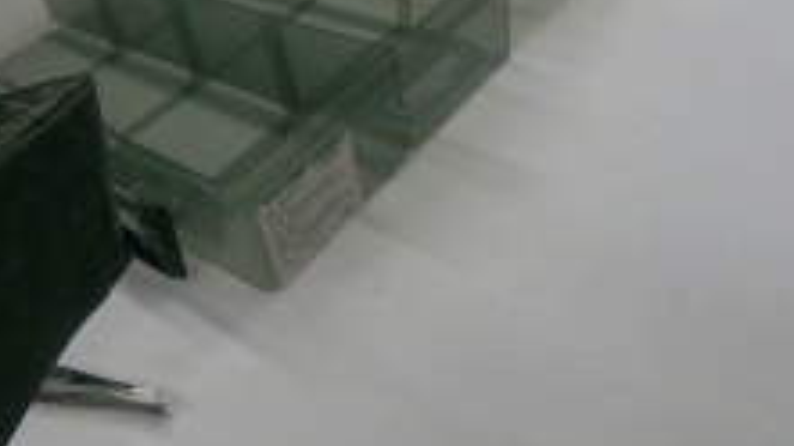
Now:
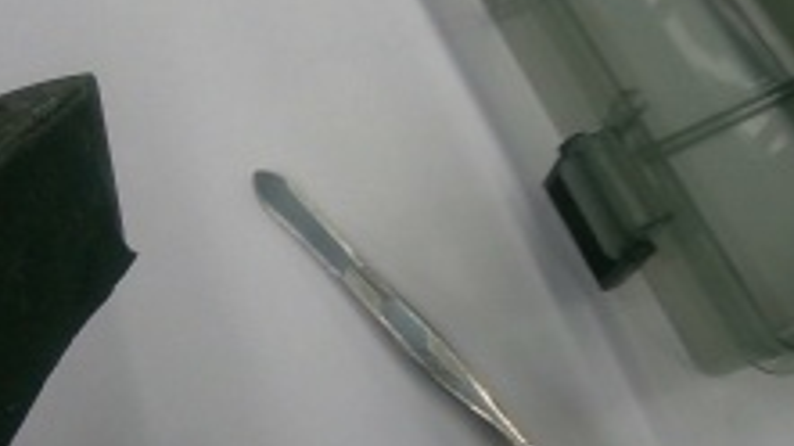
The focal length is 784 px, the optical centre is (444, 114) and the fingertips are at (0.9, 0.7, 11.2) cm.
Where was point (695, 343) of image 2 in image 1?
[256, 279]
